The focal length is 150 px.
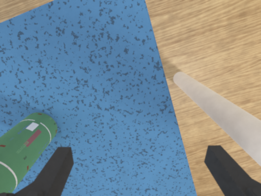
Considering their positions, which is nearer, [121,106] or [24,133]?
[24,133]

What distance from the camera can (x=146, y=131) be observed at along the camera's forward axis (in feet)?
0.88

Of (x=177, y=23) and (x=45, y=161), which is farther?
(x=177, y=23)

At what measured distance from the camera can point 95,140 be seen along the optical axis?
0.27 m

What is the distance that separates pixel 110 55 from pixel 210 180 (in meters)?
1.61

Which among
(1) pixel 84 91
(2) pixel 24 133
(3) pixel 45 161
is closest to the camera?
(2) pixel 24 133

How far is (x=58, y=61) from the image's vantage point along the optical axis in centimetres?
22.3

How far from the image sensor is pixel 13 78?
231 millimetres

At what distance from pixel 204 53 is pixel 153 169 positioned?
3.026 ft

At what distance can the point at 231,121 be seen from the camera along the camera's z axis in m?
0.46

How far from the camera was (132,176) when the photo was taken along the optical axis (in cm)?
30.4

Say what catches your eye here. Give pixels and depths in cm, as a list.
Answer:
- can [24, 148]: 18.2 cm

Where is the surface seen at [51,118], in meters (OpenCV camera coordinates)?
(-0.127, 0.033, 0.249)

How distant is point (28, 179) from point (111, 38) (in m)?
0.31

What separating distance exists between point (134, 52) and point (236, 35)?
103.6 centimetres

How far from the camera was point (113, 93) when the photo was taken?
241mm

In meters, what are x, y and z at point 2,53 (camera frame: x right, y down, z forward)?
(-0.181, -0.063, 0.218)

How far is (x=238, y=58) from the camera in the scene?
3.300 ft
